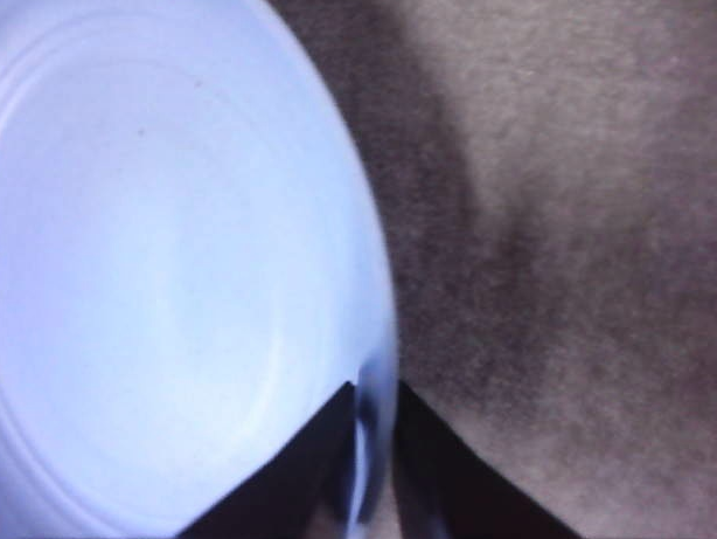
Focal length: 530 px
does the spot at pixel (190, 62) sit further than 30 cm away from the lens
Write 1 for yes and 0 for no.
0
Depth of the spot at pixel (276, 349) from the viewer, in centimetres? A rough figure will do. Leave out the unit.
14
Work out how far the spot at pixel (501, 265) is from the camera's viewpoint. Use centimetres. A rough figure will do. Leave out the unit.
12
